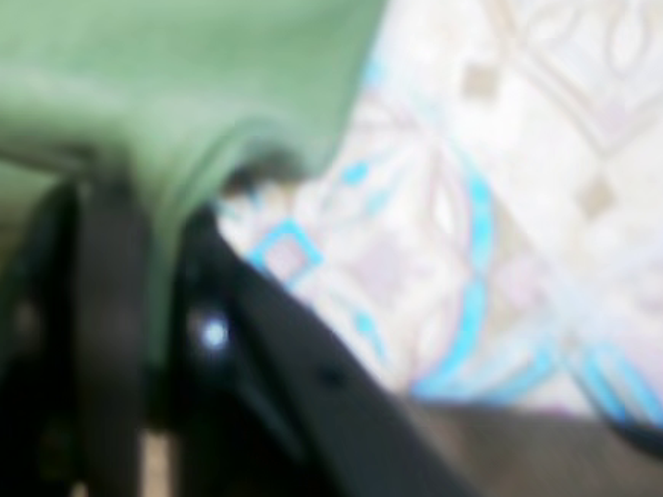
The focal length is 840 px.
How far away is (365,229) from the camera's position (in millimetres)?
191

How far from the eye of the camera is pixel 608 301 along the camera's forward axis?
0.650 feet

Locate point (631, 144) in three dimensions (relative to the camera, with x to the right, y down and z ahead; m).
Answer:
(0.060, -0.021, 0.196)

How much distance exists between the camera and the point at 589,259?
0.646 feet

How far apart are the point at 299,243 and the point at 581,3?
75mm

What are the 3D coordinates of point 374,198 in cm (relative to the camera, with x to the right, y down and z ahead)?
(0.8, -1.1, 19.1)

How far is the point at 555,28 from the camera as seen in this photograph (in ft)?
0.63

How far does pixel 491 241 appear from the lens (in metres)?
0.19

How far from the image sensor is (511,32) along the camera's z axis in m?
0.19

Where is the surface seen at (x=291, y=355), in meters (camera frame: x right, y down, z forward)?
(-0.004, 0.011, 0.086)

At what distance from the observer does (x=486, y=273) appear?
0.20 meters

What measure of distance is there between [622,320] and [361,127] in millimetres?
70

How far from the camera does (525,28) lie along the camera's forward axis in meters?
0.19

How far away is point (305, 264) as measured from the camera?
0.19 meters
